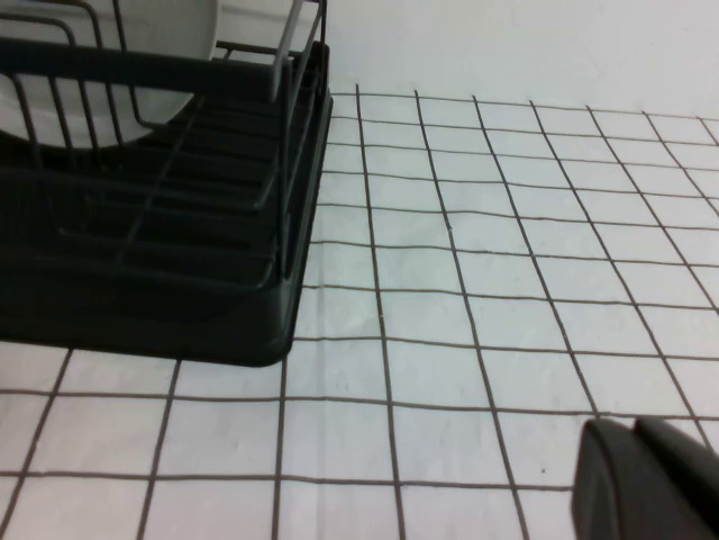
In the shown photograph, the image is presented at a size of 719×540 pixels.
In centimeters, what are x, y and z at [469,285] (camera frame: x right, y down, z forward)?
(7.2, 0.5, 41.4)

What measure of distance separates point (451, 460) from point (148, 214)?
22.7cm

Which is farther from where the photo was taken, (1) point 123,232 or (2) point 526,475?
(1) point 123,232

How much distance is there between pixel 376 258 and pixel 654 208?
0.227m

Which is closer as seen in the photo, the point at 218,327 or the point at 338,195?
the point at 218,327

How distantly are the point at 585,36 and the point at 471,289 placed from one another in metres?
0.305

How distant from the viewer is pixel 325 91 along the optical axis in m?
0.529

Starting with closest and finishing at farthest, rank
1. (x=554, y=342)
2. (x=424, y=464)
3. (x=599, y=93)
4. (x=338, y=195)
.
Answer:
(x=424, y=464), (x=554, y=342), (x=338, y=195), (x=599, y=93)

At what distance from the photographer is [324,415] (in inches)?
12.92

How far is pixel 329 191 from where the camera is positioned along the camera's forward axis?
0.473 meters

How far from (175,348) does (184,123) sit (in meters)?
0.219

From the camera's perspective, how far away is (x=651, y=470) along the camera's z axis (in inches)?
3.48

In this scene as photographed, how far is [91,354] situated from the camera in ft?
1.118

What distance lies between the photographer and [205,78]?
0.255 m

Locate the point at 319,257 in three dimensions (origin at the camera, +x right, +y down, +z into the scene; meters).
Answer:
(-0.019, -0.013, 0.415)

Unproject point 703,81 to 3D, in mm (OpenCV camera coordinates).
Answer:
(318, -177, 616)

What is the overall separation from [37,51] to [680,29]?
1.736 ft

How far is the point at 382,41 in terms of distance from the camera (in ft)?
1.902

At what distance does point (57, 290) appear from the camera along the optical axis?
0.323 m

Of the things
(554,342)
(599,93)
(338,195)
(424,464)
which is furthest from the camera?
(599,93)

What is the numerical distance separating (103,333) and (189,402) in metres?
0.057

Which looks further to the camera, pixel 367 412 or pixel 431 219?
pixel 431 219

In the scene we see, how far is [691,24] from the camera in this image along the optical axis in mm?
579
